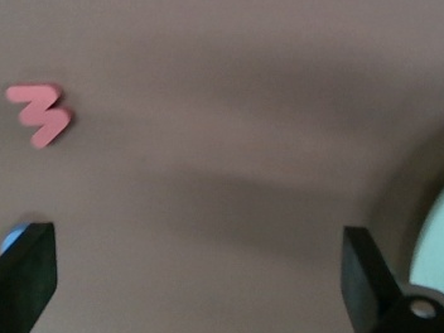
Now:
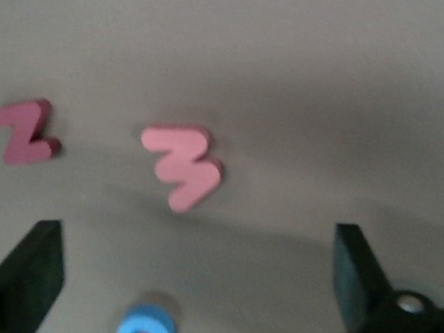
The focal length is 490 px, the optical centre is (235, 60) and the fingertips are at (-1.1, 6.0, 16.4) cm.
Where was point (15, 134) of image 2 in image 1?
out of view
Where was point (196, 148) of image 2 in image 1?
[49, 99]
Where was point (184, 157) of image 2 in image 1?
[40, 106]
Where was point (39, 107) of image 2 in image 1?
out of view
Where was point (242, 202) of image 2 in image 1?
[88, 139]
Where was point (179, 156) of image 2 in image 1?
[36, 106]
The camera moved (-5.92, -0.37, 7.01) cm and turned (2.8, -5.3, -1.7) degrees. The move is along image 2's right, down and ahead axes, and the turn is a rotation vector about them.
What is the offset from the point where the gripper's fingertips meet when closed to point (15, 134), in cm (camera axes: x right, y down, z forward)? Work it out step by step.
Match in image 1: out of view, so can't triangulate
Estimated depth ≈ 19.4 cm
Right of the camera = (x − centre x) × depth ÷ focal length = (15 − 235) × 19.4 ÷ 490 = -8.7 cm
Down from the camera = (y − centre y) × depth ÷ focal length = (134 − 60) × 19.4 ÷ 490 = 2.9 cm
From the fingertips = (right, down, depth) − fingertips = (-8.7, 2.9, 19.4) − (-1.1, 6.0, 16.4) = (-7.6, -3.1, 3.0) cm
Would closing now pinch that exact spot? no
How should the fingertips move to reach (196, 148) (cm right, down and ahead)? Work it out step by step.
Match in image 1: (49, 99)
Lens distortion: small
Corrected for the turn = (49, 99) rotated by (-2.8, 5.3, 1.7) degrees = (97, 117)
Shift in x = 97 − 196 = -99 px
Pixels from centre = 97 − 235 = -138 px
Depth = (focal length × move right − pixels from centre × move ahead) ÷ shift = (490 × (-5.92) − (-138) × 7.01) ÷ (-99) = (-2900.8 − (-967.38)) ÷ (-99) = -1933.42 ÷ (-99) = 19.5 cm
Right of the camera = (x − centre x) × depth ÷ focal length = (196 − 235) × 19.5 ÷ 490 = -1.6 cm
Down from the camera = (y − centre y) × depth ÷ focal length = (148 − 60) × 19.5 ÷ 490 = 3.5 cm
From the fingertips = (right, down, depth) − fingertips = (-1.6, 3.5, 19.5) − (-1.1, 6.0, 16.4) = (-0.5, -2.5, 3.1) cm
Would closing now pinch that exact spot? no
